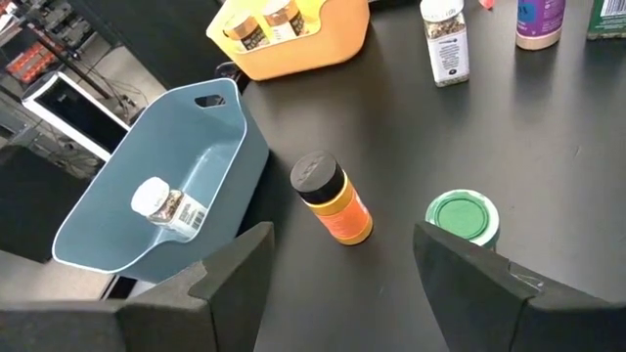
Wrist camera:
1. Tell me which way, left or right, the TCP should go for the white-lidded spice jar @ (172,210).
left
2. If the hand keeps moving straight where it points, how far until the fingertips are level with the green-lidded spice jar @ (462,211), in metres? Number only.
0.091
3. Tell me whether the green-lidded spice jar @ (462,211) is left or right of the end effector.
right
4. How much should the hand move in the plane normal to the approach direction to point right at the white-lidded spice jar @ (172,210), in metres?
0.182 to the left; 0.109 down
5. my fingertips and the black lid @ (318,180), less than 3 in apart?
No.
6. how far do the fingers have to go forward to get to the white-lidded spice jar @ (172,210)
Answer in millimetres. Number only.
244
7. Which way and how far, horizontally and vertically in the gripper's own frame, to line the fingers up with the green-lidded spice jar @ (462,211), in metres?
0.085 to the right; 0.035 down
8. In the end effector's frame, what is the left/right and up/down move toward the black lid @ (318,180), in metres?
0.009 to the left; 0.038 down
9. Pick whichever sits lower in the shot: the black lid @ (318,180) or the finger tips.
The finger tips.
